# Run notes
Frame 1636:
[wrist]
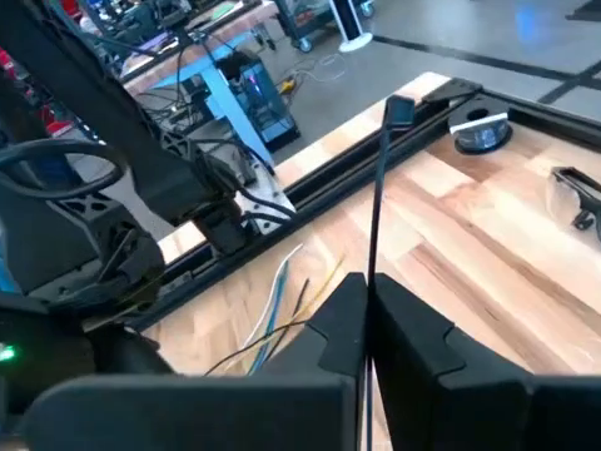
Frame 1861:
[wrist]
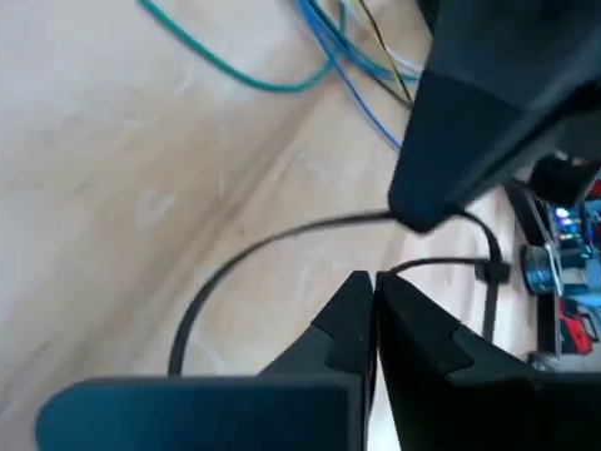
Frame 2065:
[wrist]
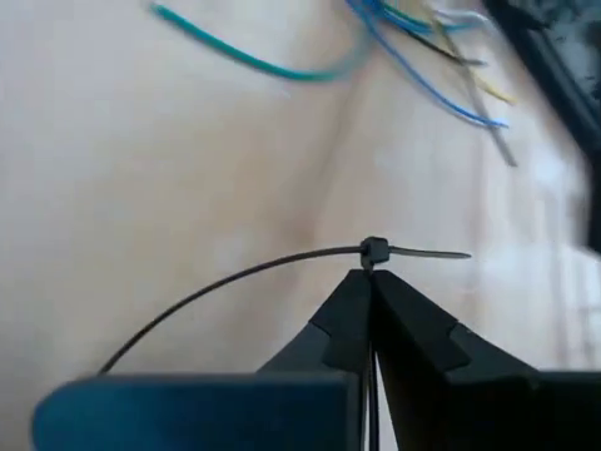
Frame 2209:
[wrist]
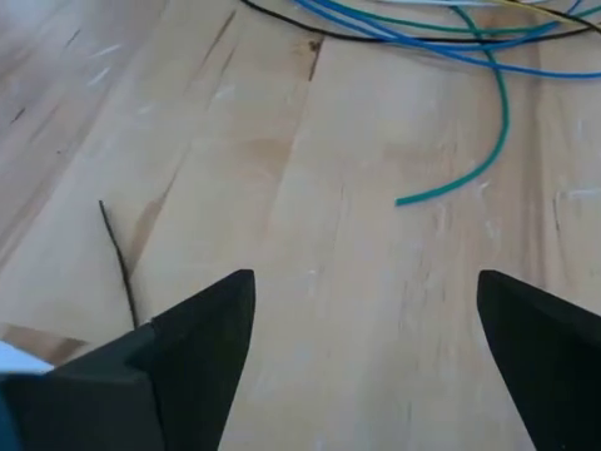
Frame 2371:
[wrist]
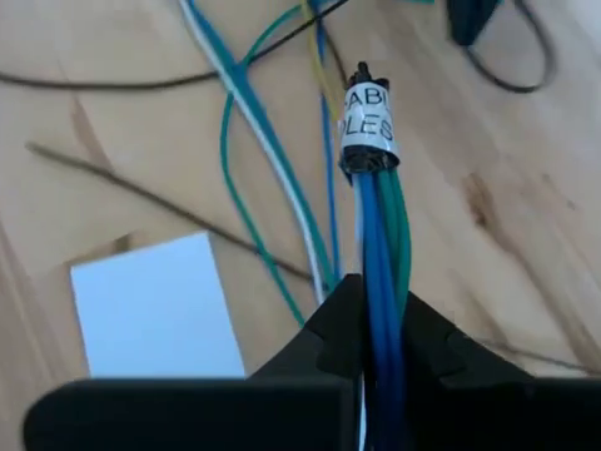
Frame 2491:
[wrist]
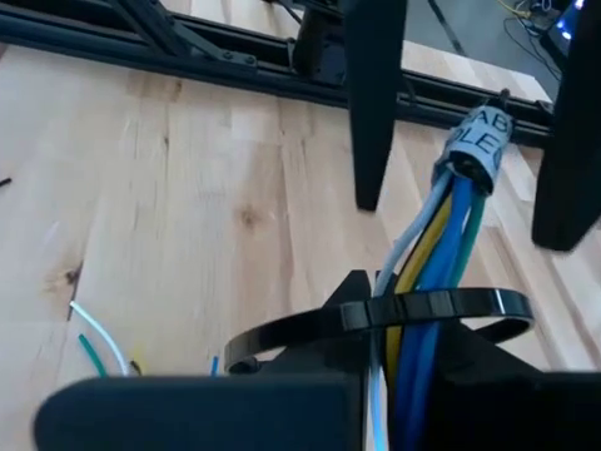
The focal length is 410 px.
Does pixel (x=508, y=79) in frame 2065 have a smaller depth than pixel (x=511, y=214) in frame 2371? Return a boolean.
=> false
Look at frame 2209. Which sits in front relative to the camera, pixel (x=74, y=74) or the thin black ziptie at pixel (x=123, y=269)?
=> the thin black ziptie at pixel (x=123, y=269)
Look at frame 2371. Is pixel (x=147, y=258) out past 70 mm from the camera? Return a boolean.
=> true
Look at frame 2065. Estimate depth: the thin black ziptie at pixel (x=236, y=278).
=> 114 mm
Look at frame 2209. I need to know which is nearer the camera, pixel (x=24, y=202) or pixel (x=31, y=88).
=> pixel (x=24, y=202)
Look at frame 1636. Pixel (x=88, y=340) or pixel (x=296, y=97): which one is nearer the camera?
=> pixel (x=88, y=340)
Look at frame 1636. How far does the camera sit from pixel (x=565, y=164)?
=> 379 mm
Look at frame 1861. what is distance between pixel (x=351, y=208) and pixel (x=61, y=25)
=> 152 mm
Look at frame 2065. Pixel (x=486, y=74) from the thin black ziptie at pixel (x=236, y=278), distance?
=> 260 mm
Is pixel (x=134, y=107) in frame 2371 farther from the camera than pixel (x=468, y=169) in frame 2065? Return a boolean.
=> false
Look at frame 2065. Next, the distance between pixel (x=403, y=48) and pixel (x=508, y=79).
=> 156 mm
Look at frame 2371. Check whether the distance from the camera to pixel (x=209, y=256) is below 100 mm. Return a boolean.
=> false
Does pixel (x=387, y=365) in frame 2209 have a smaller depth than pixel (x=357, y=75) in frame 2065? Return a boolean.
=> true
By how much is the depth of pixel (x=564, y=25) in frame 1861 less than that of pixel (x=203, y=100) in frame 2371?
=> 97 mm
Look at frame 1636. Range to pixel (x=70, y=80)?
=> 342 mm
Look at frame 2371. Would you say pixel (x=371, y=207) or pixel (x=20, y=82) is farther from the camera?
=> pixel (x=20, y=82)
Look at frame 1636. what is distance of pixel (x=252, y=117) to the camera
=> 2420 mm
